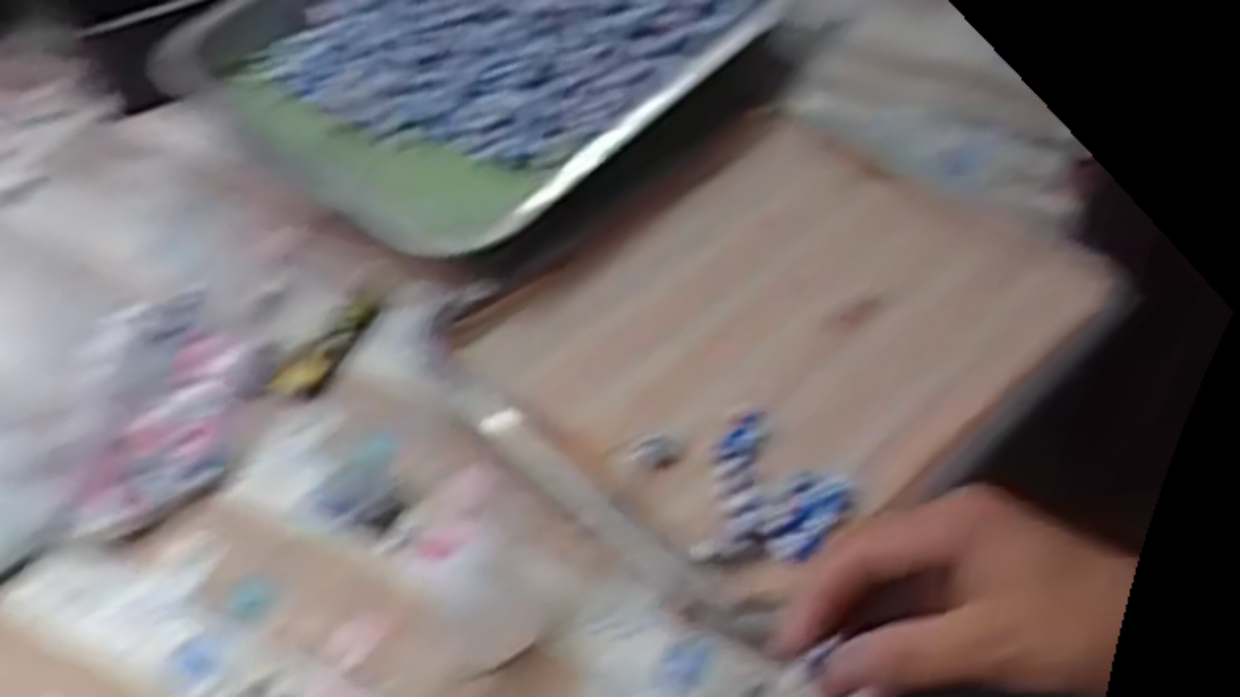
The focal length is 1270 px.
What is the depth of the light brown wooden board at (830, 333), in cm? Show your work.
Edges: (998, 209), (672, 544)
Actual span ≈ 25.0 cm
Apparent span = √((998 - 672)² + (544 - 209)²) = 467 px
Depth = focal length × actual span / apparent span = 1270 × 25.0 / 467 = 68.0 cm
